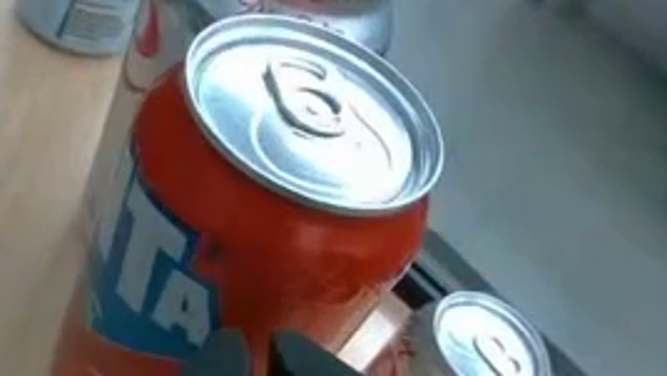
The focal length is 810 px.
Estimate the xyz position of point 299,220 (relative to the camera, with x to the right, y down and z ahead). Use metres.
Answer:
(-0.006, 0.006, 0.144)

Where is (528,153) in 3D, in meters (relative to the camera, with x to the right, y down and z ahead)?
(0.518, -0.091, 2.333)

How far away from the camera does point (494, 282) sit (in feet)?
6.289

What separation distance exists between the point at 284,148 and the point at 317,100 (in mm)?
17

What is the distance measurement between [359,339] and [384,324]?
0.025 metres

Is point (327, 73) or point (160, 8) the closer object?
point (327, 73)

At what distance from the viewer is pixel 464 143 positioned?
2242mm

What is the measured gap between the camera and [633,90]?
2.833 metres

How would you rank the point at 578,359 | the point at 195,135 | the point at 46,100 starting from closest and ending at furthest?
1. the point at 195,135
2. the point at 46,100
3. the point at 578,359

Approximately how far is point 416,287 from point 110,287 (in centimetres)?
36.5

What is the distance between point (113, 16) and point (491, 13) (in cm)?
262.1

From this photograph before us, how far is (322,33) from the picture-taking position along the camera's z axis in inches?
7.05

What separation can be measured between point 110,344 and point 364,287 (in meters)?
0.062

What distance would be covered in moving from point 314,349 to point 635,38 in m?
3.242

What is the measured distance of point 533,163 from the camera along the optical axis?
231.5cm

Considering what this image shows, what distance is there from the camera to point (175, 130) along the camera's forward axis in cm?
14.9

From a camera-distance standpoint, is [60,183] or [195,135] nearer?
[195,135]

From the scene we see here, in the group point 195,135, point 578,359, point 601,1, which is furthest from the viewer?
point 601,1

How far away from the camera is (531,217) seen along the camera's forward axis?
84.38 inches

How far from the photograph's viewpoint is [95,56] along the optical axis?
0.327m

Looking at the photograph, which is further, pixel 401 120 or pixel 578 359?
pixel 578 359

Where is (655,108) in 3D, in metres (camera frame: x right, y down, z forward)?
(1.013, -0.249, 2.812)

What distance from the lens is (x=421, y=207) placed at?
0.524 feet
